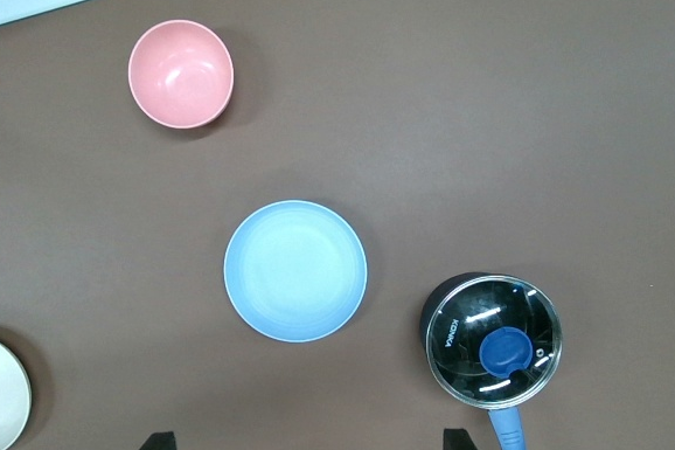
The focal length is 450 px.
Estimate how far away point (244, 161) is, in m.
0.635
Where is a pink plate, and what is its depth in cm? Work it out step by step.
Location: (180, 68)
Edges: (181, 20), (181, 127)
Apparent size = 127 - 20 = 107 px
True size: about 13.5 cm
Depth = focal length * true size / apparent size = 450 * 13.5 / 107 = 56.8 cm
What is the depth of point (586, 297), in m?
0.639
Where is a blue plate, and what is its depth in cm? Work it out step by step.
Location: (294, 265)
Edges: (224, 271), (367, 271)
Apparent size = 367 - 224 = 143 px
True size: about 19.8 cm
Depth = focal length * true size / apparent size = 450 * 19.8 / 143 = 62.3 cm
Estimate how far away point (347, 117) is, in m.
0.624
